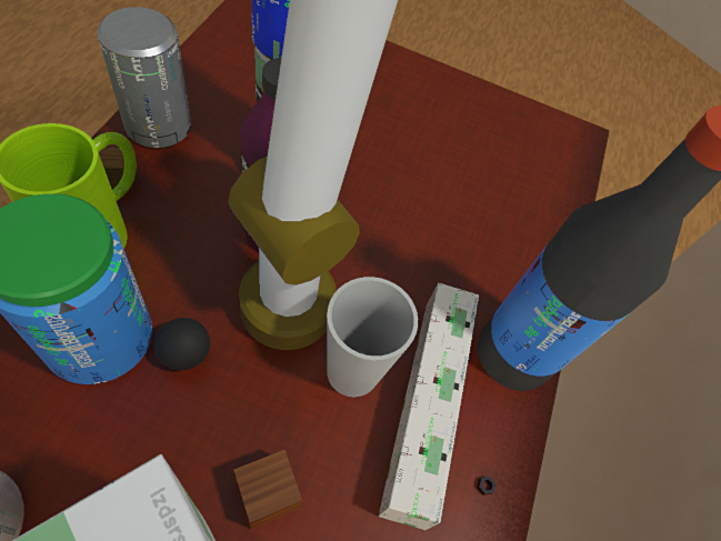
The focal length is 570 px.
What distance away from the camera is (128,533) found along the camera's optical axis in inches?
9.15

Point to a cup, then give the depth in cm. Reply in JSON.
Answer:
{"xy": [368, 331], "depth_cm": 48.5}

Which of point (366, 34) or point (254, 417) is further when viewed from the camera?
point (254, 417)

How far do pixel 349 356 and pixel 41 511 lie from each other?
0.811 feet

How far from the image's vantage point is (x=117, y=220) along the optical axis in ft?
1.658

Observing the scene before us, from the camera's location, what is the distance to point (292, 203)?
1.168 feet

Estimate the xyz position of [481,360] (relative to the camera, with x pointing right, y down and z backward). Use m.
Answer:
(0.113, 0.084, -0.524)

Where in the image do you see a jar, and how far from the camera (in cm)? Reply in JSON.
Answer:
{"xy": [63, 286], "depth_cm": 35.0}

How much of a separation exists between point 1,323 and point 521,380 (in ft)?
1.444

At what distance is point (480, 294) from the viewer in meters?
0.564

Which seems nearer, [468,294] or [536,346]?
[536,346]

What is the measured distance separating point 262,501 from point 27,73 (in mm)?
1734

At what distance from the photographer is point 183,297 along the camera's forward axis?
51.8 centimetres

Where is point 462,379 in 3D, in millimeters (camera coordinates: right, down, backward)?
(84, 90, -465)

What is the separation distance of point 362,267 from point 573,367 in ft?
2.372

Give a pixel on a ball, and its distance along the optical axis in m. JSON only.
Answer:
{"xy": [182, 343], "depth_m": 0.454}

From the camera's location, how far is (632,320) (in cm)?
92.9

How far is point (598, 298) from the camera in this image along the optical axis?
1.206ft

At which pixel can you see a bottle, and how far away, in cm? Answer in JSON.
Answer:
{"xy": [608, 258], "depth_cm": 34.9}

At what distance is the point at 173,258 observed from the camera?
53.7 centimetres
